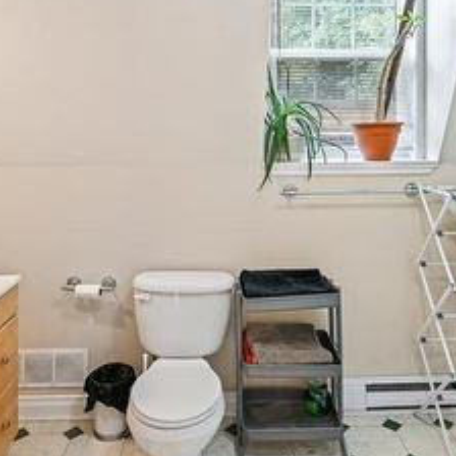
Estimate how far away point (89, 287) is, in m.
2.373
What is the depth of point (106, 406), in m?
2.232
